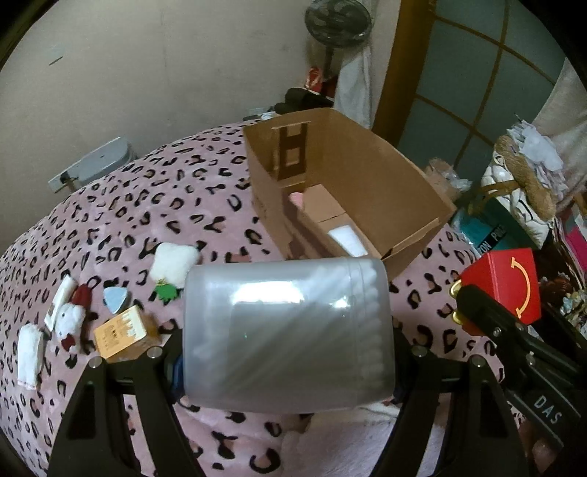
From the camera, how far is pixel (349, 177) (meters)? Roughly 0.330m.
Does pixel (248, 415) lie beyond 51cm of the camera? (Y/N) N
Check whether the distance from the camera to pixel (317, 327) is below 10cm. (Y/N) Y
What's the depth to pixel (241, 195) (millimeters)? Somewhere near 398mm.
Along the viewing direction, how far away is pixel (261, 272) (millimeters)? I'd estimate 81mm.
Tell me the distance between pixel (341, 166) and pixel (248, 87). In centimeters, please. Looks like 111.0cm.
